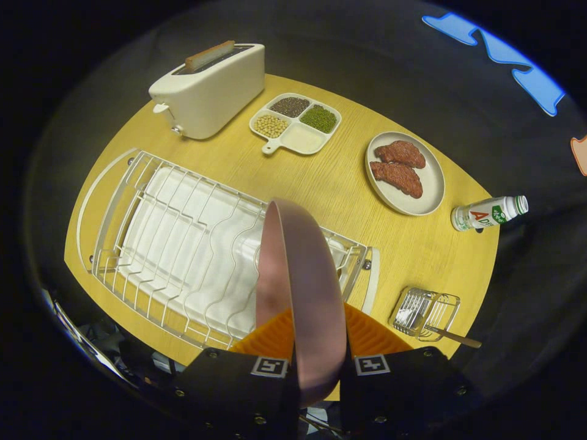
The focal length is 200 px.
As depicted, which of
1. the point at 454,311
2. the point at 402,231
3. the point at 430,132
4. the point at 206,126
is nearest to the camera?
the point at 454,311

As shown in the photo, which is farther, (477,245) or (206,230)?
(477,245)

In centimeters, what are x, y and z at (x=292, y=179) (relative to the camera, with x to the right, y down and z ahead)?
(-0.3, -8.0, 34.4)

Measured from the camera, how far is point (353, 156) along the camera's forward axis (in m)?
0.368

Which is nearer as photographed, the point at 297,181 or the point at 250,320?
the point at 250,320

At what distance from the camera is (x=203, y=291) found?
27.9cm

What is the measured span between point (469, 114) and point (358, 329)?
55.3 cm

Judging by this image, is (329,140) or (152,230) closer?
(152,230)

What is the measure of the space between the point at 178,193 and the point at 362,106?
47.1 centimetres

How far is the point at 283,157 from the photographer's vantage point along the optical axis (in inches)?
13.95

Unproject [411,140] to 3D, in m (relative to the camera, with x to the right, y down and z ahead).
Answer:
(0.259, -0.214, 0.367)

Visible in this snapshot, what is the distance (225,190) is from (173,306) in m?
0.241

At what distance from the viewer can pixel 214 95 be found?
0.244m

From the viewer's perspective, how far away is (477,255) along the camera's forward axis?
1.144 ft

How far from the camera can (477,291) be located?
0.322m

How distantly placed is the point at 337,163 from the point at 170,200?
0.315 m

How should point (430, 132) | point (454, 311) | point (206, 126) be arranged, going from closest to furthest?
point (454, 311) → point (206, 126) → point (430, 132)

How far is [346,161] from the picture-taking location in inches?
14.30

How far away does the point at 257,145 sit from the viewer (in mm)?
355

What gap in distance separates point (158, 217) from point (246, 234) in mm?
172

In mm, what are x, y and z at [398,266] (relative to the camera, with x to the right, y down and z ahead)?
(192, 99, 322)

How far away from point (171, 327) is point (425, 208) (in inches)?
21.83

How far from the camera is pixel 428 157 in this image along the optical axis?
0.366 metres
